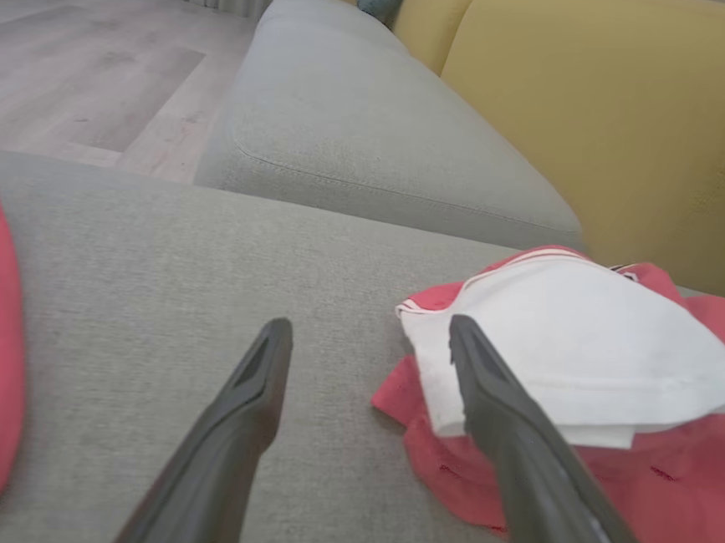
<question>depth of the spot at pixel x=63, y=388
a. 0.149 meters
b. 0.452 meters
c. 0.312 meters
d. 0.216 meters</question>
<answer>a. 0.149 meters</answer>
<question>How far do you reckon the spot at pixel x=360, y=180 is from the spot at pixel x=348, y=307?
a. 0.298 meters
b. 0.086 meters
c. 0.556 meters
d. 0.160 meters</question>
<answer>a. 0.298 meters</answer>
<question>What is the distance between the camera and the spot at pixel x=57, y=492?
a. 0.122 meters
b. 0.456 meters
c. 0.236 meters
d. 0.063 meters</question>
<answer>a. 0.122 meters</answer>
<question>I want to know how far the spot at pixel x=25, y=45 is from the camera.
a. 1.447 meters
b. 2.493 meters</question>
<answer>a. 1.447 meters</answer>
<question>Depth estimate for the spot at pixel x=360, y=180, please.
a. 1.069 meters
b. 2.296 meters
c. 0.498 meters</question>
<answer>c. 0.498 meters</answer>
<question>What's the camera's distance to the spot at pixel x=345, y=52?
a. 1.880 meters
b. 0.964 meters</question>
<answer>b. 0.964 meters</answer>
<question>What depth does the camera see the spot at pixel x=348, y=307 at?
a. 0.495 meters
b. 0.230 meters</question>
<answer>b. 0.230 meters</answer>
